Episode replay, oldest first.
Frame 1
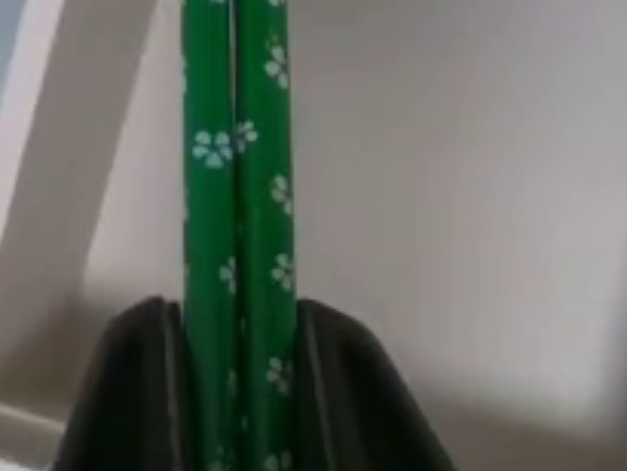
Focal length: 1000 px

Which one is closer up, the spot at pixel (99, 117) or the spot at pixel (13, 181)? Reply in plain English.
Between the spot at pixel (13, 181) and the spot at pixel (99, 117), the nearer to the camera turns out to be the spot at pixel (13, 181).
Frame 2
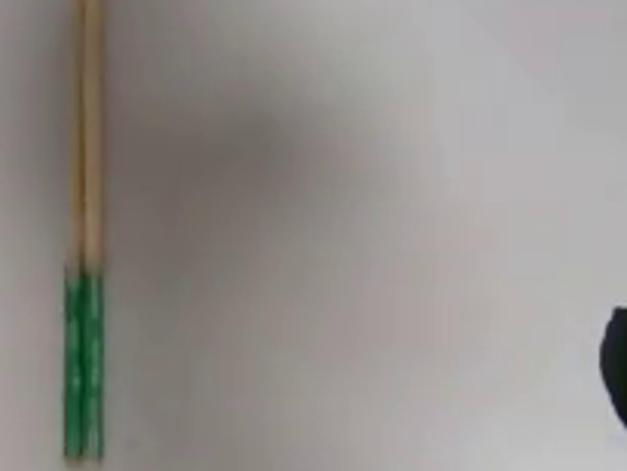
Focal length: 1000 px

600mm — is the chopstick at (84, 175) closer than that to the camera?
yes
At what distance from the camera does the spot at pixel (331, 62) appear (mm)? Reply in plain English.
In camera coordinates, the spot at pixel (331, 62) has a depth of 375mm.
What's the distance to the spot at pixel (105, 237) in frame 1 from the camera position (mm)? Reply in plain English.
The spot at pixel (105, 237) in frame 1 appears at a camera distance of 588mm.
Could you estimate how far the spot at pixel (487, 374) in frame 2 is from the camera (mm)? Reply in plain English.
From where the picture was taken, the spot at pixel (487, 374) in frame 2 is about 364mm away.
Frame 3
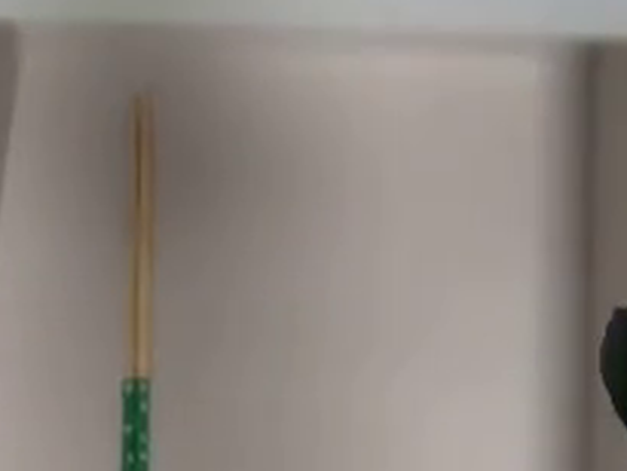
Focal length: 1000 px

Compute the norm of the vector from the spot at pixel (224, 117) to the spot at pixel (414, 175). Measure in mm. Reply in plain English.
The distance separating the spot at pixel (224, 117) and the spot at pixel (414, 175) is roughly 101mm.
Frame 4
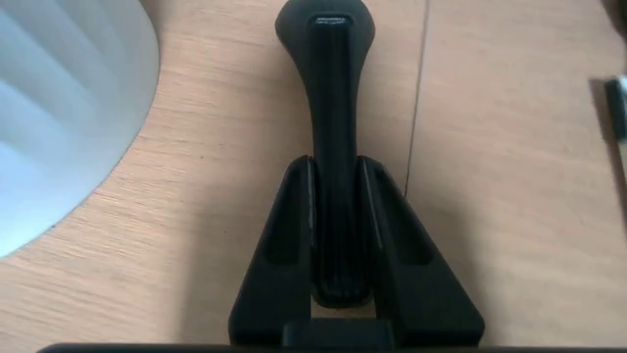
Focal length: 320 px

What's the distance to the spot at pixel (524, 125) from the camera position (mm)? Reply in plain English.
The camera's distance to the spot at pixel (524, 125) comes out to 145mm.
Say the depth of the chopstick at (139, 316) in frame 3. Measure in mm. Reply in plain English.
The camera's distance to the chopstick at (139, 316) in frame 3 comes out to 522mm.
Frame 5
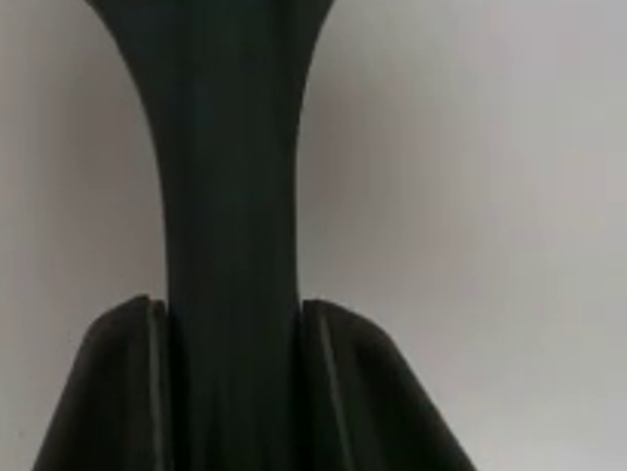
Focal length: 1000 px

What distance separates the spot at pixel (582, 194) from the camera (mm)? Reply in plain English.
The camera depth at the spot at pixel (582, 194) is 282mm.
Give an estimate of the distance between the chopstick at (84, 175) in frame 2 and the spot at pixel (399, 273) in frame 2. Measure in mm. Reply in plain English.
Measured in 3D, the distance from the chopstick at (84, 175) in frame 2 to the spot at pixel (399, 273) in frame 2 is 123mm.
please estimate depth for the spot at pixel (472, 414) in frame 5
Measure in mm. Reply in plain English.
Measured from the camera, the spot at pixel (472, 414) in frame 5 is 283mm away.
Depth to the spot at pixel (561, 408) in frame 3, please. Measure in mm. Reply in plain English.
The camera is separated from the spot at pixel (561, 408) in frame 3 by 505mm.
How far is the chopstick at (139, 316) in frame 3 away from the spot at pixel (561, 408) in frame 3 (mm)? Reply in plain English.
A straight line from the chopstick at (139, 316) in frame 3 to the spot at pixel (561, 408) in frame 3 would be 217mm long.
